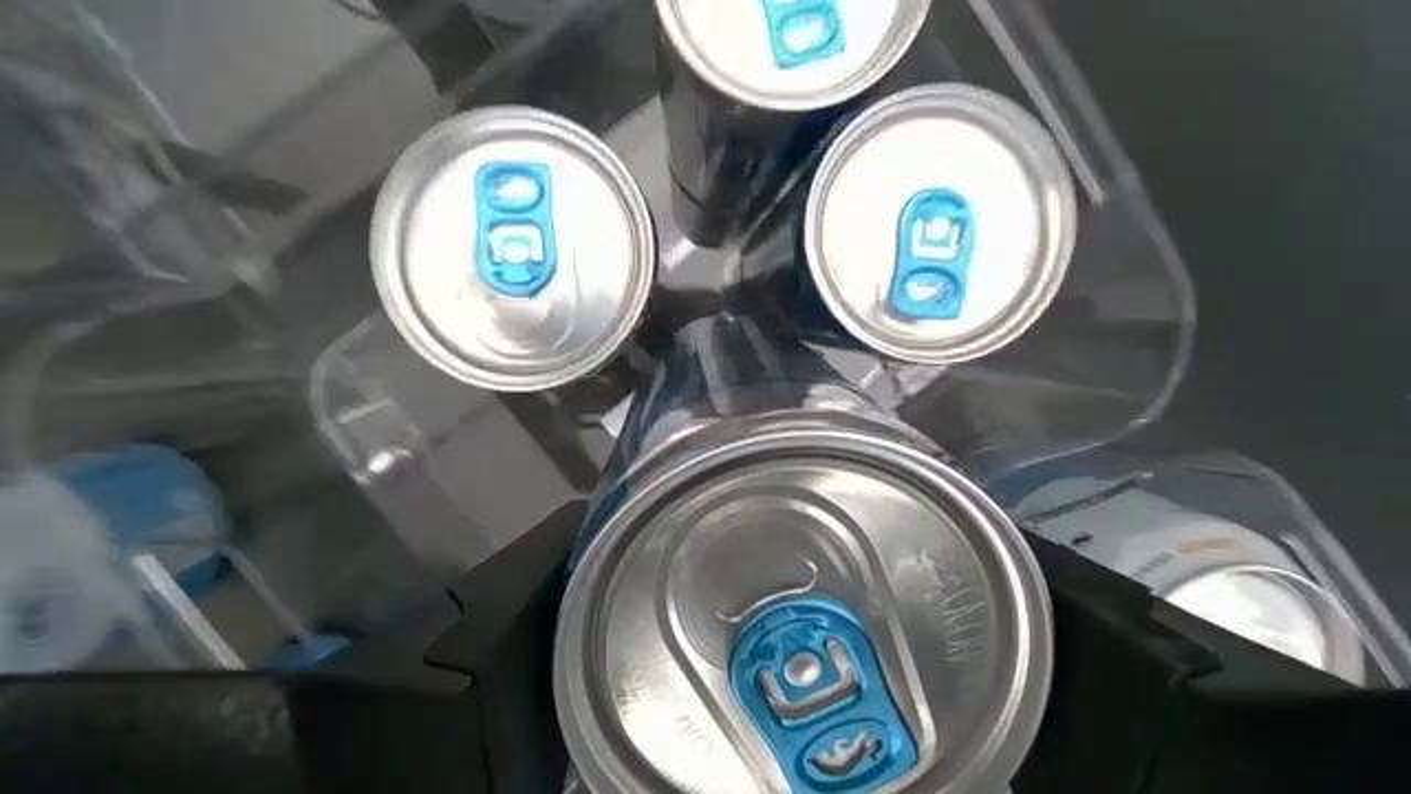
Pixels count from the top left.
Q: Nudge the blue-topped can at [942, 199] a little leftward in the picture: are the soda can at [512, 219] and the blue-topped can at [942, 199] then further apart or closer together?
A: closer together
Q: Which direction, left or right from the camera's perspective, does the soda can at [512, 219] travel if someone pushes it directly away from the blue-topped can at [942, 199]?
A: left
